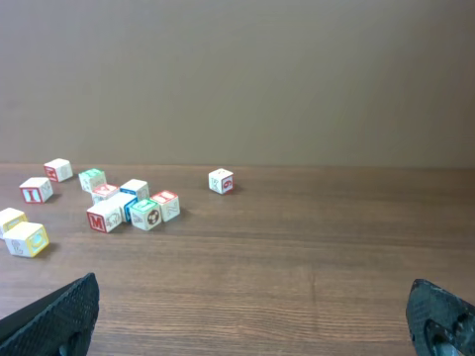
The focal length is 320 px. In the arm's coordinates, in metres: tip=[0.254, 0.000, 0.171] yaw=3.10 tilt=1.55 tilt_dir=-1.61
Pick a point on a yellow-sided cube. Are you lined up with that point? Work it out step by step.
Yellow-sided cube: pixel (26, 238)
Where the gripper would land if it went straight down: below the picture
Gap right in the picture ≈ -0.268 m
Gap up in the picture ≈ 0.231 m
Picture right, in the arm's axes = (cos(yaw), sin(yaw)) = (cos(3.10), sin(3.10)) = (-0.999, 0.042)
Picture up, in the arm's axes = (-sin(yaw), cos(yaw)) = (-0.042, -0.999)
Move = gap right × picture right + gap up × picture up = -0.268 × (-0.999, 0.042) + 0.231 × (-0.042, -0.999) = (0.258, -0.242) m
New position = tip + move = (0.254, 0.000) + (0.258, -0.242) = (0.512, -0.242) m
Length of the move = √(0.258² + (-0.242)²) = 0.354 m
Lined up (within 0.02 m)? 0.354 ≥ 0.02, so no
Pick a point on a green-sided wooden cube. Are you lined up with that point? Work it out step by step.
Green-sided wooden cube: pixel (144, 209)
Where the gripper would land if it went straight down: below the picture
Gap right in the picture ≈ -0.146 m
Gap up in the picture ≈ 0.295 m
Picture right, in the arm's axes = (cos(yaw), sin(yaw)) = (cos(3.10), sin(3.10)) = (-0.999, 0.042)
Picture up, in the arm's axes = (-sin(yaw), cos(yaw)) = (-0.042, -0.999)
Move = gap right × picture right + gap up × picture up = -0.146 × (-0.999, 0.042) + 0.295 × (-0.042, -0.999) = (0.133, -0.301) m
New position = tip + move = (0.254, 0.000) + (0.133, -0.301) = (0.387, -0.301) m
Length of the move = √(0.133² + (-0.301)²) = 0.329 m
Lined up (within 0.02 m)? 0.329 ≥ 0.02, so no
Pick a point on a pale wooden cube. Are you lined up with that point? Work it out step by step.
Pale wooden cube: pixel (4, 221)
Where the gripper would land if it went straight down: below the picture
Gap right in the picture ≈ -0.318 m
Gap up in the picture ≈ 0.266 m
Picture right, in the arm's axes = (cos(yaw), sin(yaw)) = (cos(3.10), sin(3.10)) = (-0.999, 0.042)
Picture up, in the arm's axes = (-sin(yaw), cos(yaw)) = (-0.042, -0.999)
Move = gap right × picture right + gap up × picture up = -0.318 × (-0.999, 0.042) + 0.266 × (-0.042, -0.999) = (0.307, -0.279) m
New position = tip + move = (0.254, 0.000) + (0.307, -0.279) = (0.561, -0.279) m
Length of the move = √(0.307² + (-0.279)²) = 0.415 m
Lined up (within 0.02 m)? 0.415 ≥ 0.02, so no
